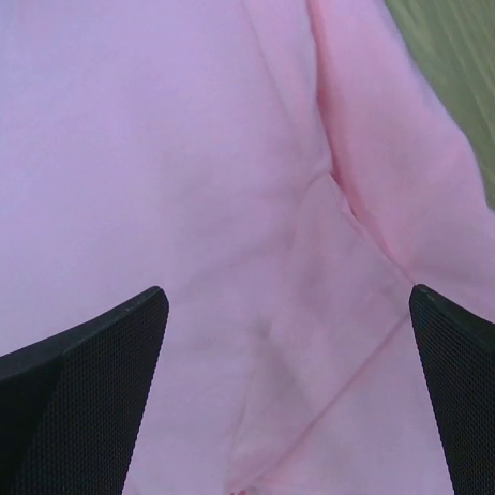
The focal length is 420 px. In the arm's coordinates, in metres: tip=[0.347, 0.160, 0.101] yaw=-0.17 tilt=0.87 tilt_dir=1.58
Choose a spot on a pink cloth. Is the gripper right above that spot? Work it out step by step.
Pink cloth: pixel (239, 146)
Going straight down, the gripper lands at: (324, 273)
Offset right in the picture ≈ -0.048 m
Offset up in the picture ≈ 0.071 m
Picture right, in the arm's axes = (cos(yaw), sin(yaw)) = (cos(-0.17), sin(-0.17)) = (0.986, -0.169)
Picture up, in the arm's axes = (-sin(yaw), cos(yaw)) = (0.169, 0.986)
Move = offset right × picture right + offset up × picture up = -0.048 × (0.986, -0.169) + 0.071 × (0.169, 0.986) = (-0.035, 0.078) m
Goal = tip + move = (0.347, 0.160) + (-0.035, 0.078) = (0.312, 0.238) m
Length of the move = √((-0.035)² + 0.078²) = 0.085 m
Lined up (within 0.02 m)? 0.085 ≥ 0.02, so no
